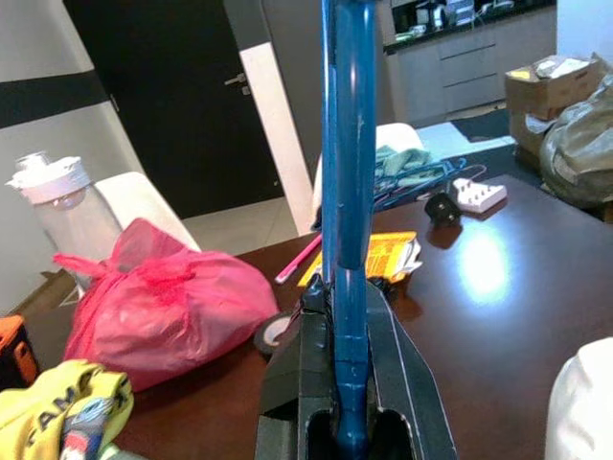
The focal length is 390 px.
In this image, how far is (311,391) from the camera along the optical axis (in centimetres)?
6.6

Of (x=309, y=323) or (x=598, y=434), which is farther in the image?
(x=598, y=434)

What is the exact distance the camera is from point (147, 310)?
371mm

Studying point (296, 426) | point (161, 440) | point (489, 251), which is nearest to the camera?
point (296, 426)

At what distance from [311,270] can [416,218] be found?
0.173m

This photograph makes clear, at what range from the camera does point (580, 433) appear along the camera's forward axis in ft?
0.679

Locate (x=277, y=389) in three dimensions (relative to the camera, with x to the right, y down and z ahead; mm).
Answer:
(-6, 29, 70)

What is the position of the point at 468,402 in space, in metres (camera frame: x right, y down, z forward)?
(0.117, 0.130, 0.290)

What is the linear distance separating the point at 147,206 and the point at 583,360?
1.098 m

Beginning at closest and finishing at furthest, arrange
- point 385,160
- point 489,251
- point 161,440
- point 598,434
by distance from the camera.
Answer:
point 598,434 → point 161,440 → point 489,251 → point 385,160

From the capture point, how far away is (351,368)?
0.071 metres

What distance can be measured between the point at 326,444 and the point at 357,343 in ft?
0.057

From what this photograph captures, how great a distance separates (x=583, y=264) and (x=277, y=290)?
0.334 m

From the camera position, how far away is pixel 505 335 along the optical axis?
336 millimetres

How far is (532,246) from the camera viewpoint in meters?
0.434

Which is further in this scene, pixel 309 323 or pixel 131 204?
pixel 131 204

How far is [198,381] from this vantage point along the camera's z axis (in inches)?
15.19

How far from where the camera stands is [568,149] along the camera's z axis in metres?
1.337

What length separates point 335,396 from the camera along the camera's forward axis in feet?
0.222

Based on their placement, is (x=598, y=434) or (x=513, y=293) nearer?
(x=598, y=434)

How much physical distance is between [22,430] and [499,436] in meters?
0.303

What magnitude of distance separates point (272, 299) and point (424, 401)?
1.271 feet

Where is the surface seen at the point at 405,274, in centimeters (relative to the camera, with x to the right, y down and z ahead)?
(10.2, 5.2, 42.4)
